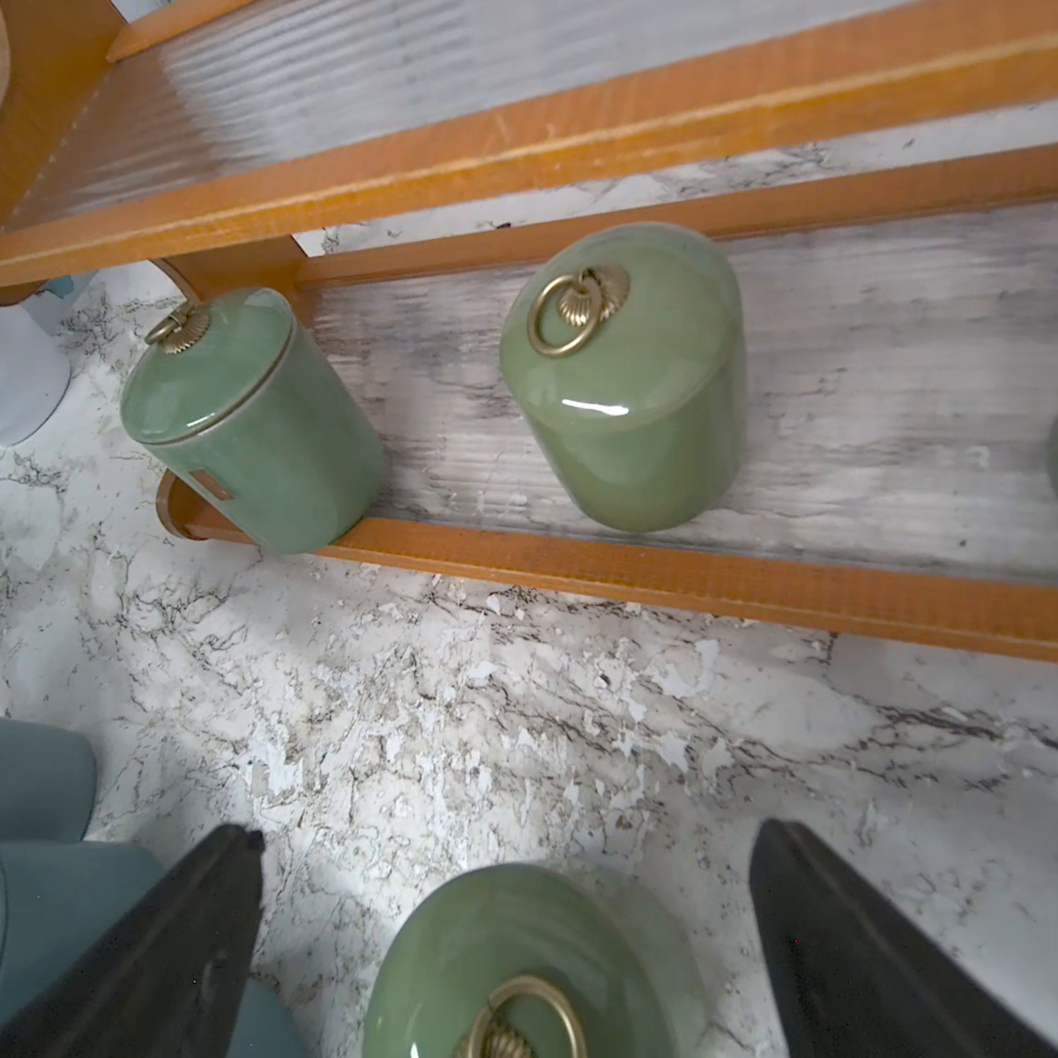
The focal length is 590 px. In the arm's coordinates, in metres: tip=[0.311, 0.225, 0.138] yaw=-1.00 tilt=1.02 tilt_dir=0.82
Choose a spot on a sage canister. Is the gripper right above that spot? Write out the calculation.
Sage canister: at (520, 954)
Going straight down, the gripper lands at: (633, 872)
Gap right in the image ≈ -0.008 m
Gap up in the image ≈ -0.015 m
Image right, in the arm's axes = (cos(yaw), sin(yaw)) = (cos(-1.00), sin(-1.00)) = (0.540, -0.841)
Image up, in the arm's axes = (-sin(yaw), cos(yaw)) = (0.841, 0.540)
Move = gap right × image right + gap up × image up = -0.008 × (0.540, -0.841) + (-0.015) × (0.841, 0.540) = (-0.017, -0.001) m
Goal = tip + move = (0.311, 0.225) + (-0.017, -0.001) = (0.294, 0.224) m
Length of the move = √((-0.017)² + (-0.001)²) = 0.017 m
Lined up (within 0.02 m)? 0.017 < 0.02, so yes
